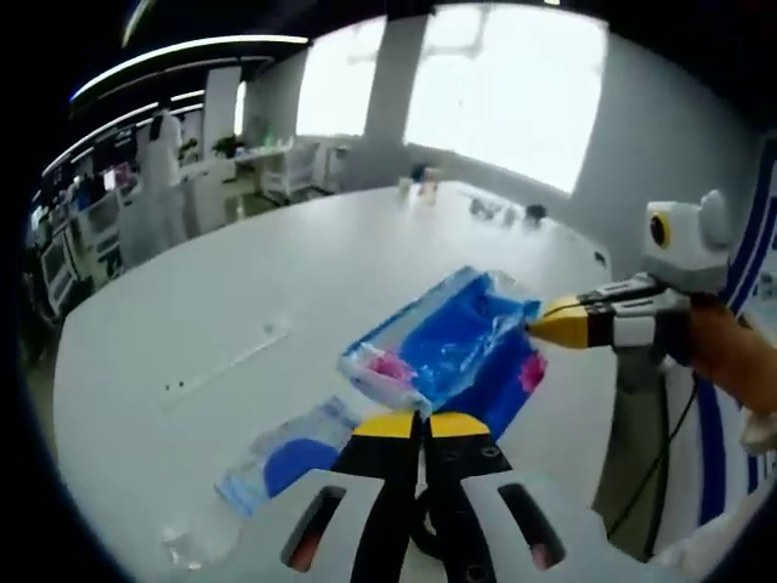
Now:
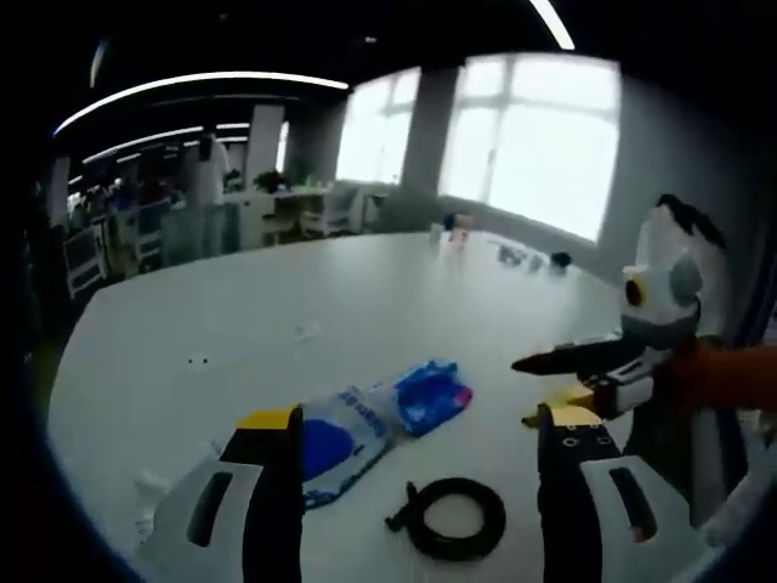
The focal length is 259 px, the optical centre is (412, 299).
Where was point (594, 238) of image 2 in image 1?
[569, 189]
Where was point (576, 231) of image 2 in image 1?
[549, 182]
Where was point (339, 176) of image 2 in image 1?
[299, 132]
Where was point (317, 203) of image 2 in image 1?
[278, 163]
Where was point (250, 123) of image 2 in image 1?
[205, 89]
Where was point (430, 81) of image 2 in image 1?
[396, 31]
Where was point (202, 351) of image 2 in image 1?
[176, 373]
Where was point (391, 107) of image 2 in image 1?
[354, 58]
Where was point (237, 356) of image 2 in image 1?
[212, 372]
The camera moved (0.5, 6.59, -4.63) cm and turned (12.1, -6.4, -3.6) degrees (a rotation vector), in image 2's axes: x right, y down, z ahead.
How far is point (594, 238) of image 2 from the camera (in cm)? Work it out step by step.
In image 1: (569, 189)
Lens distortion: too large to triangulate
Depth: about 167.7 cm
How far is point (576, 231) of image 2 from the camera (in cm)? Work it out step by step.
In image 1: (549, 182)
Lens distortion: too large to triangulate
Depth: about 177.6 cm
